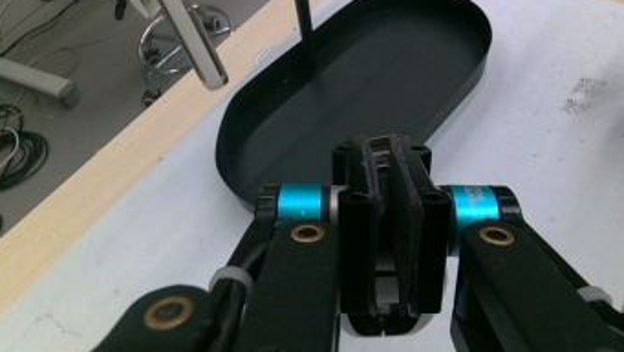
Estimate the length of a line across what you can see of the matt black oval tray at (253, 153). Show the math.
Actual size ≈ 29.5 cm
Edges: (234, 192), (473, 3)
Size in pixels = √((473 − 234)² + (192 − 3)²) = 305 px
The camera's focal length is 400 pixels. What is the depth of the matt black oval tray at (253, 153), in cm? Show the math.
Depth = focal length × actual size / size in pixels = 400 × 29.5 / 305 = 38.7 cm
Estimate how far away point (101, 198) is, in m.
0.370
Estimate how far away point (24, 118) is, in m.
1.327
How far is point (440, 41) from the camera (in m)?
0.408
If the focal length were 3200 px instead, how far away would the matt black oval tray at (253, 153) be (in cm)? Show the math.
Depth = focal length × actual size / size in pixels = 3200 × 29.5 / 305 = 309.5 cm
